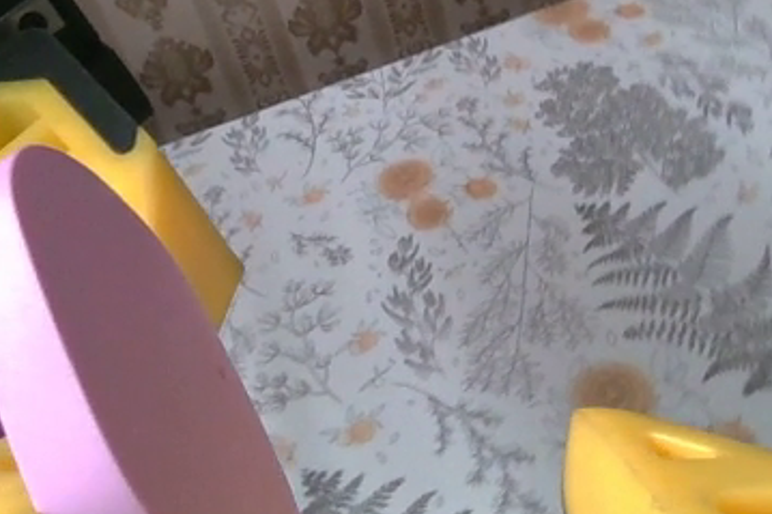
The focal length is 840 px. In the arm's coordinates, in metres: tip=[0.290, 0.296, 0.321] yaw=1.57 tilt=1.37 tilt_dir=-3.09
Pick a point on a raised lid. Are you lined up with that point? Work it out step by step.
Raised lid: at (104, 392)
Where the gripper would land if lowered straight down: below the image
Offset right in the image ≈ -0.015 m
Offset up in the image ≈ -0.008 m (measured parallel to the ground, though from here the point appears above the landing spot)
Image right, in the arm's axes = (cos(yaw), sin(yaw)) = (cos(1.57), sin(1.57)) = (0.001, 1.000)
Image up, in the arm's axes = (-sin(yaw), cos(yaw)) = (-1.000, 0.001)
Move = offset right * image right + offset up * image up = -0.015 * (0.001, 1.000) + (-0.008) * (-1.000, 0.001) = (0.008, -0.015) m
New position = tip + move = (0.290, 0.296) + (0.008, -0.015) = (0.298, 0.281) m
Distance to move = sqrt(0.008^2 + (-0.015)^2) = 0.017 m
Lined up (within 0.02 m)? 0.017 < 0.02, so yes
